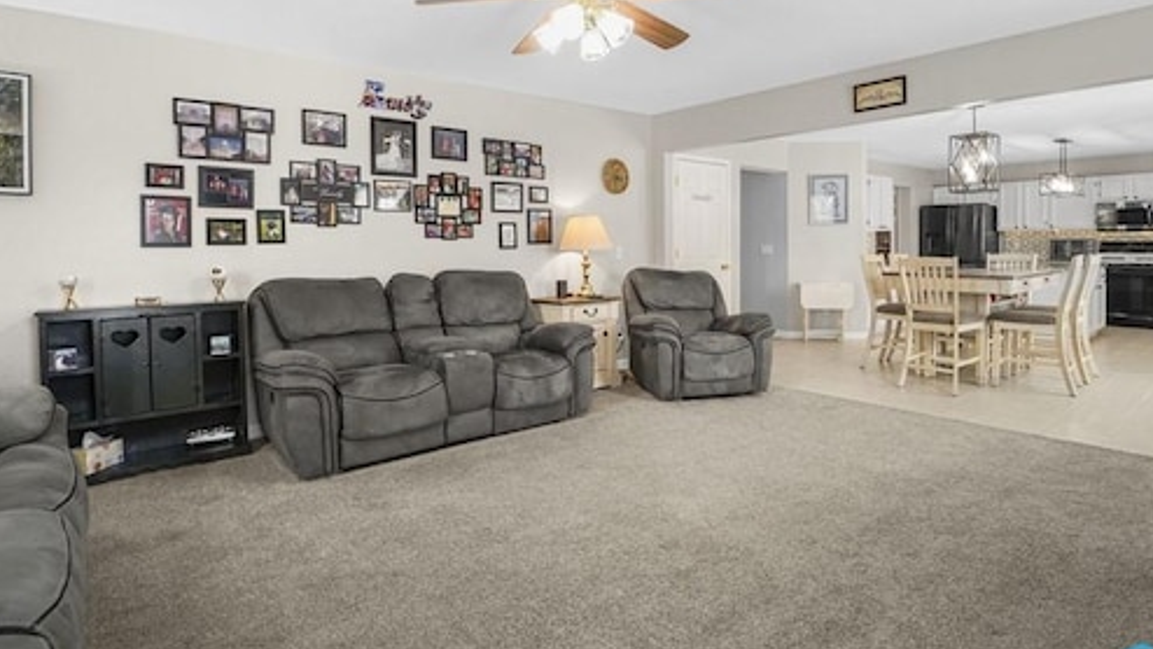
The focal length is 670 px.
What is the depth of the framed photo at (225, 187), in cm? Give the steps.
Edges: (197, 187), (254, 187)
Physical span: about 34.8 cm
Span in pixels = 254 - 197 = 57 px
Depth = focal length * physical span / span in pixels = 670 * 34.8 / 57 = 409.1 cm
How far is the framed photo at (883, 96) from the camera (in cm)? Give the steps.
Edges: (851, 100), (908, 89)
Physical span: about 39.2 cm
Span in pixels = sqrt((908 - 851)^2 + (100 - 89)^2) = 58 px
Depth = focal length * physical span / span in pixels = 670 * 39.2 / 58 = 452.8 cm
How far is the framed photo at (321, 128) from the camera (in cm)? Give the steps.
Edges: (301, 128), (347, 128)
Physical span: about 30.8 cm
Span in pixels = 347 - 301 = 46 px
Depth = focal length * physical span / span in pixels = 670 * 30.8 / 46 = 448.6 cm
